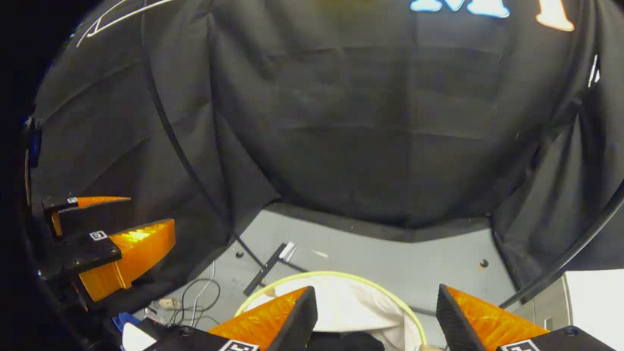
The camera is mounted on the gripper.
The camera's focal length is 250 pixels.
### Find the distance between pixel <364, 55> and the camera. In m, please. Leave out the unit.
0.747

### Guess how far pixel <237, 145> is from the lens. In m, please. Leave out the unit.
1.187

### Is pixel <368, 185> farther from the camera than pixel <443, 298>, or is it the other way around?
pixel <368, 185>

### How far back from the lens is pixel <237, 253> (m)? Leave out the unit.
1.125

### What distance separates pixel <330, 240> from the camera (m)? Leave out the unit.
1.076

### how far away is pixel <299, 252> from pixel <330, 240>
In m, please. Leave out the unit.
0.157

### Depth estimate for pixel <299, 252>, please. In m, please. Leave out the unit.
1.058

